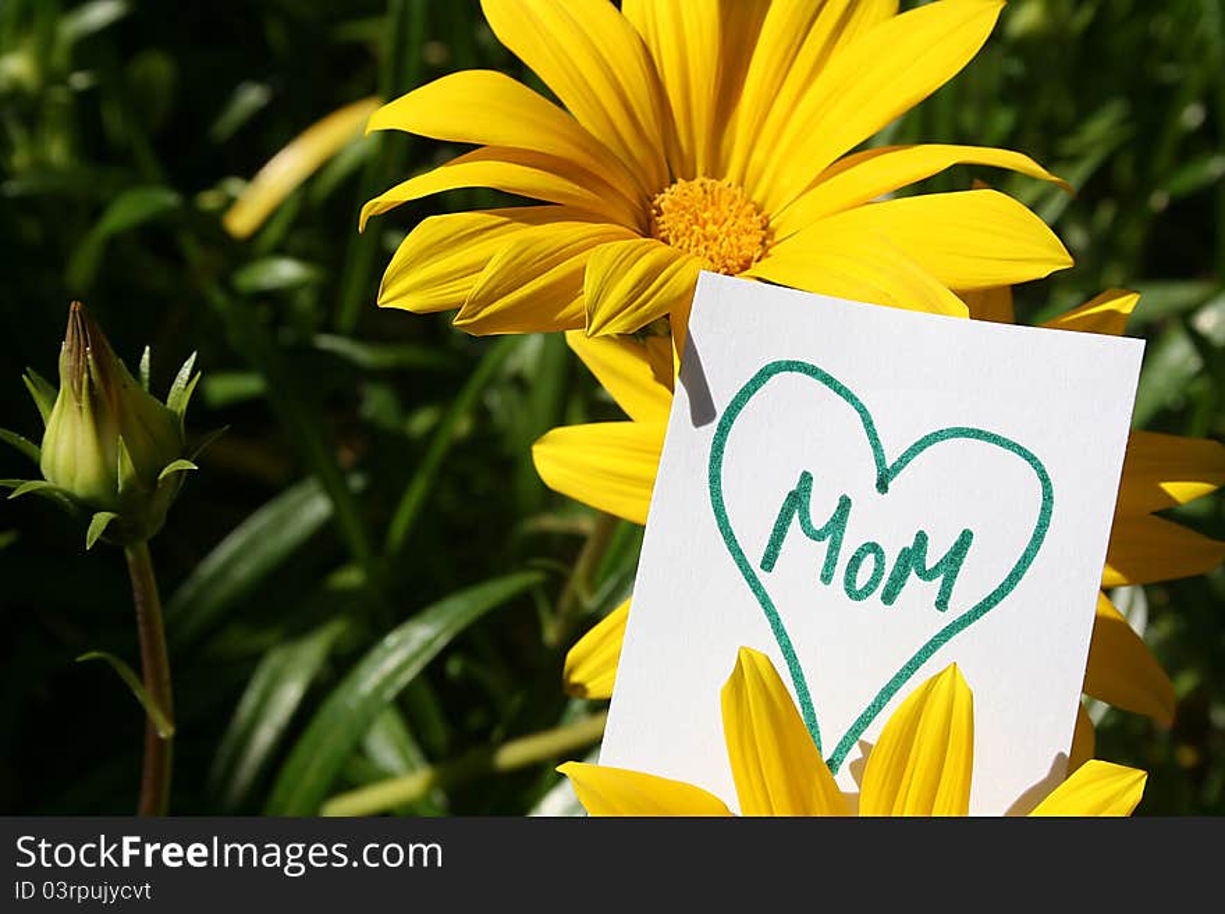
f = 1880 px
Prompt: From where this photo was taken, how far away is the partial yellow flower at edge at (809,785)? Reply in plain English.
Response: Roughly 0.209 metres from the viewpoint.

Prompt: Tell me the distance from the camera to the yellow daisy petal at (948,235). Reply in plain English.
Response: About 0.213 metres.

